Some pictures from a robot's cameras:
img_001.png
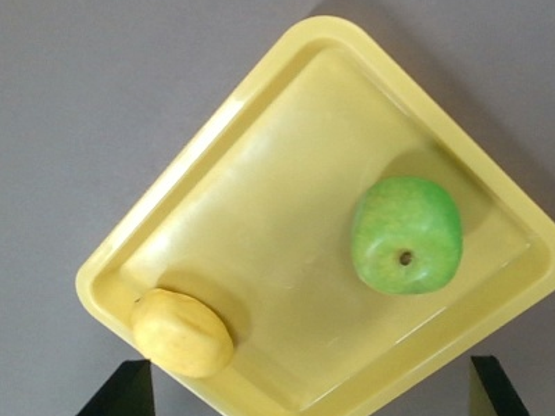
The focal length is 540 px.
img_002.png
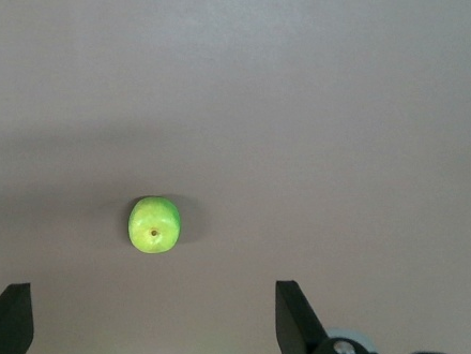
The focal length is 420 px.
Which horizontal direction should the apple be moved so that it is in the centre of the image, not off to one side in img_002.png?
right

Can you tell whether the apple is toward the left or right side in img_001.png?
right

